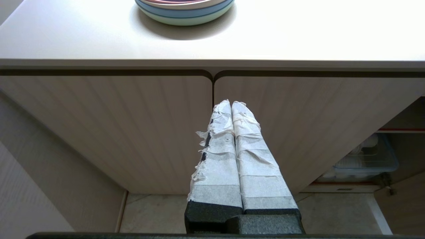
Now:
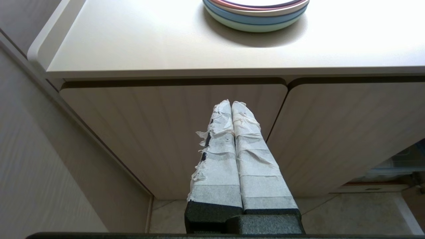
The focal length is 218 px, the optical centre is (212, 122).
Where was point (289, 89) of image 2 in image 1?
[212, 81]
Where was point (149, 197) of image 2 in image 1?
[123, 191]
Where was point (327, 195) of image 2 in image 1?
[301, 194]
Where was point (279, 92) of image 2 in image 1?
[205, 84]
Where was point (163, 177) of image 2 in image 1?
[128, 170]
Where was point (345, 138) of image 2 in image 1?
[292, 134]
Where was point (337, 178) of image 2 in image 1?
[302, 176]
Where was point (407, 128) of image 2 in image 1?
[349, 125]
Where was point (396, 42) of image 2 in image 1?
[318, 38]
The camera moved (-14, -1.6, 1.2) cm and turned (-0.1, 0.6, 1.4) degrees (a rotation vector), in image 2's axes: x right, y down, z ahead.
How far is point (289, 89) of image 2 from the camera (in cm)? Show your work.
Same point in image 1: (212, 81)
Lens distortion: small
Without the rotation = (212, 81) rotated by (0.1, -0.6, -1.4) degrees = (209, 81)
Disparity in x = 209 - 289 = -80 px
Pixels from centre = 209 - 212 = -3 px
Depth = (focal length · move right - pixels from centre · move ahead) / disparity = (218 · (-14) - (-3) · 1.2) / (-80) = (-3052 - (-3.6)) / (-80) = -3048.4 / (-80) = 38.1 cm
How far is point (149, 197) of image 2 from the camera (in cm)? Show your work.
Same point in image 1: (123, 191)
Lens distortion: small
Without the rotation = (123, 191) rotated by (0.1, -0.6, -1.4) degrees = (122, 193)
Disparity in x = 122 - 149 = -27 px
Pixels from centre = 122 - 212 = -90 px
Depth = (focal length · move right - pixels from centre · move ahead) / disparity = (218 · (-14) - (-90) · 1.2) / (-27) = (-3052 - (-108)) / (-27) = -2944 / (-27) = 109.0 cm
